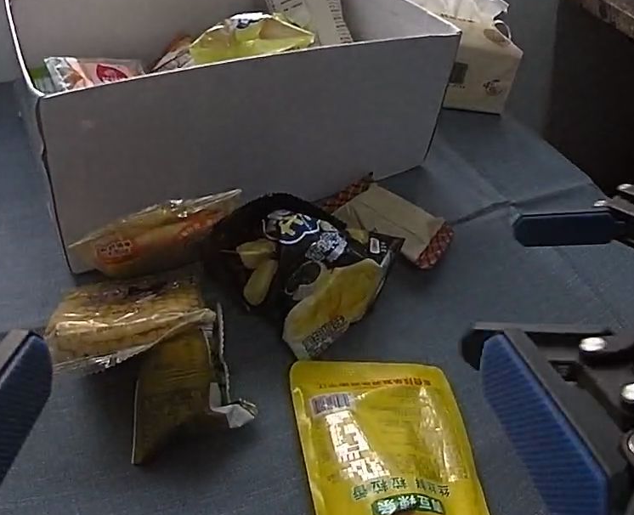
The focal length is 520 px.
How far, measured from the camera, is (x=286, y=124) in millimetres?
304

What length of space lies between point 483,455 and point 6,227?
320 mm

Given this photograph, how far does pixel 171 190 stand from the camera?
0.942 feet

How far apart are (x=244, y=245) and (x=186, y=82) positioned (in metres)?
0.089

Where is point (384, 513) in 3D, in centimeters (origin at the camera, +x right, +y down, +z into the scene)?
(2.9, 10.7, 19.8)

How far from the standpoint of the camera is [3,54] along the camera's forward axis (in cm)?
40.9

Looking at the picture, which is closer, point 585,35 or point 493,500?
point 493,500

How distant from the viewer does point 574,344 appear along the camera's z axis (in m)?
0.159

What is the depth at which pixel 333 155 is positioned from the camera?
1.145ft

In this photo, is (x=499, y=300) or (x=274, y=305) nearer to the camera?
(x=274, y=305)

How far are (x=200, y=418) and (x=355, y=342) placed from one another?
0.103m

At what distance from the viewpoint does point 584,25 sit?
74.4cm

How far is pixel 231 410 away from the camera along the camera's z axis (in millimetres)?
236

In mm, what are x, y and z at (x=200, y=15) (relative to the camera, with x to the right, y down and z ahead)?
(-102, -213, 419)

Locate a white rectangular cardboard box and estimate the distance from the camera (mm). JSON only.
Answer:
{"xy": [246, 138], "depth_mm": 292}

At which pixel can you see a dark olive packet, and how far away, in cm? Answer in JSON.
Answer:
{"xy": [182, 388], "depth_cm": 22.1}

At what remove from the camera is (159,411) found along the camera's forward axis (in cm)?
21.9

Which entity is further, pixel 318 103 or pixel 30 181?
pixel 30 181
